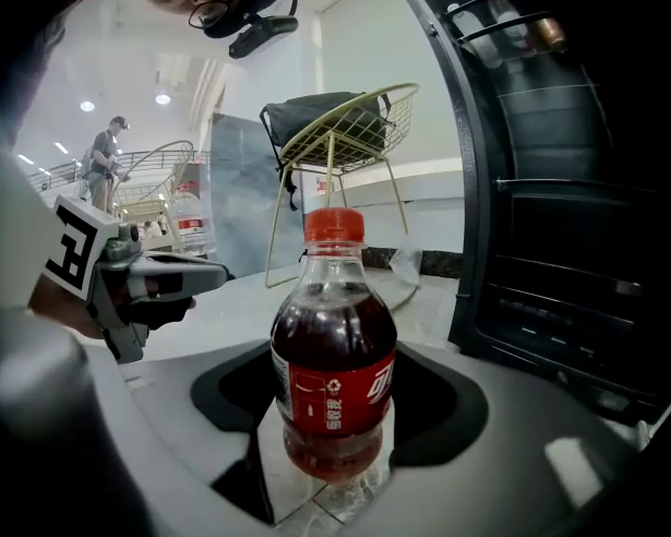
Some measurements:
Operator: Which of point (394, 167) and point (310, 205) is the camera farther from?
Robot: Probably point (310, 205).
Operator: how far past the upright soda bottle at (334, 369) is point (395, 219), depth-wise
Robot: That's about 59.4 centimeters.
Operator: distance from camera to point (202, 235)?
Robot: Around 99.1 centimeters.
